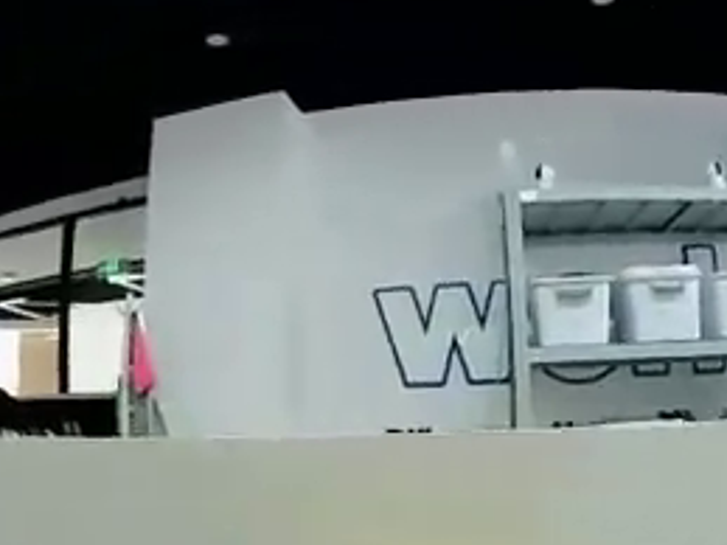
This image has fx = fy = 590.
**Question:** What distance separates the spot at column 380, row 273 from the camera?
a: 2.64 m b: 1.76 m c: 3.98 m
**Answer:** a

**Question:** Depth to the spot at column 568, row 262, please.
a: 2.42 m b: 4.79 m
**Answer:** a

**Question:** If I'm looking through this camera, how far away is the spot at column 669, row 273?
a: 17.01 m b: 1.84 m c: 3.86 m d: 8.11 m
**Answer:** b

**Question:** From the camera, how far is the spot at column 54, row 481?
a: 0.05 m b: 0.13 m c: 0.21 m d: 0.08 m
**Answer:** b

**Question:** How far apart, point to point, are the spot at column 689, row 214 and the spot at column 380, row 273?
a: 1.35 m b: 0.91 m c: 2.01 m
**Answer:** a

